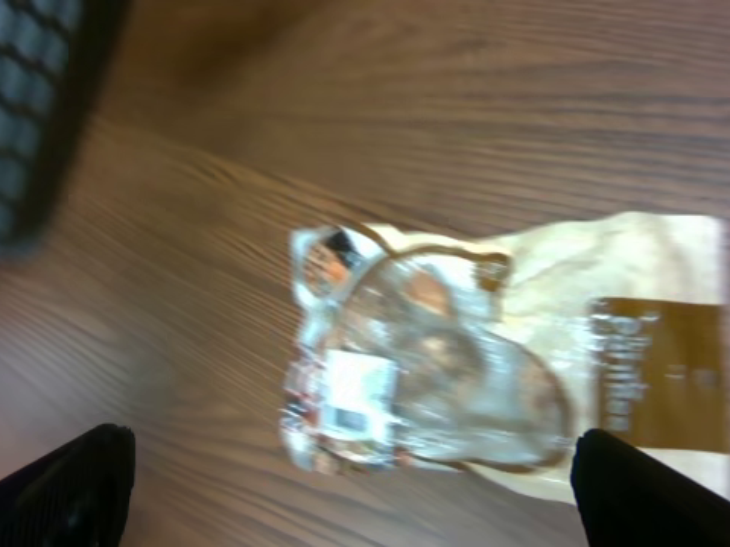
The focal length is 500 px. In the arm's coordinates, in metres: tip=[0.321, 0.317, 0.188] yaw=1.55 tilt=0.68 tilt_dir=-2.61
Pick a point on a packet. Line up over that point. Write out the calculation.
Packet: pixel (493, 344)
Going straight down, the gripper lands at: (493, 380)
Offset right in the image ~ 0.000 m
Offset up in the image ~ 0.020 m
Image right, in the arm's axes = (cos(yaw), sin(yaw)) = (cos(1.55), sin(1.55)) = (0.021, 1.000)
Image up, in the arm's axes = (-sin(yaw), cos(yaw)) = (-1.000, 0.021)
Move = offset right * image right + offset up * image up = 0.000 * (0.021, 1.000) + 0.020 * (-1.000, 0.021) = (-0.020, 0.000) m
Goal = tip + move = (0.321, 0.317) + (-0.020, 0.000) = (0.301, 0.317) m
Distance to move = sqrt((-0.020)**2 + 0.000**2) = 0.02000 m
Lined up before moving (within 0.02 m)? 0.02000 >= 0.02, so no
